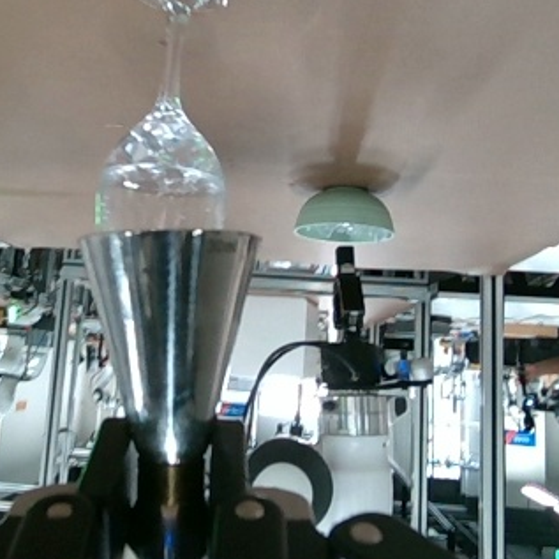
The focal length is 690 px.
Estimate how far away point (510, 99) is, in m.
0.58
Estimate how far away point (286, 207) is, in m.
1.03
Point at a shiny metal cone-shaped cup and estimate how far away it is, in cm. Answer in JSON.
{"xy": [170, 288], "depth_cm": 13.7}
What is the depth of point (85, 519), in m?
0.12
